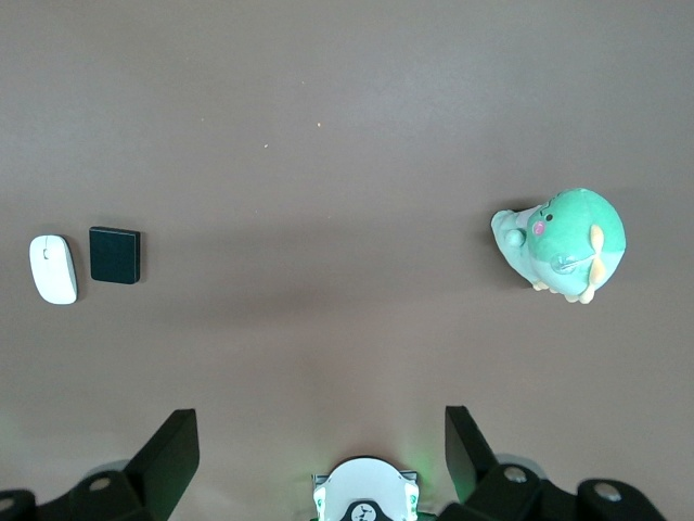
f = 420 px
To move the phone toward the frame edge it is already nearest, should the wrist yaw left or right? Right.
If a curtain were drawn across the photo starting from the left edge, would the phone be hidden before the centre is? Yes.
Should the camera swing left or right to carry the mouse away from the centre of the view? Right.
Panning which way, left or right, would carry the mouse out of view before it ever reaches the centre? Right.
